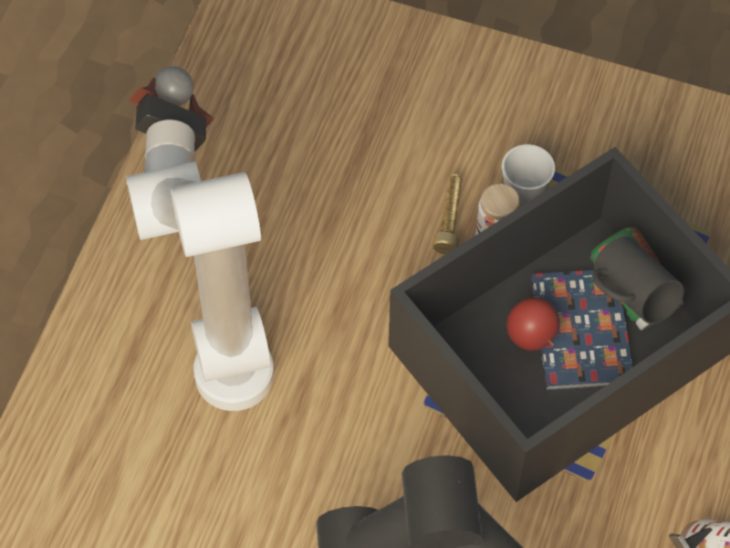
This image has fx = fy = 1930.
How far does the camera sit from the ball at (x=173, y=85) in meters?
2.65 m
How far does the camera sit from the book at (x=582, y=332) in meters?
2.78 m
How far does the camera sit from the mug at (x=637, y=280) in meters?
2.64 m
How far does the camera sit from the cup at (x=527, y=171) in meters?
2.91 m
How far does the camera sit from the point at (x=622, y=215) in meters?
2.83 m
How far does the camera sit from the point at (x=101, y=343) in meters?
2.79 m
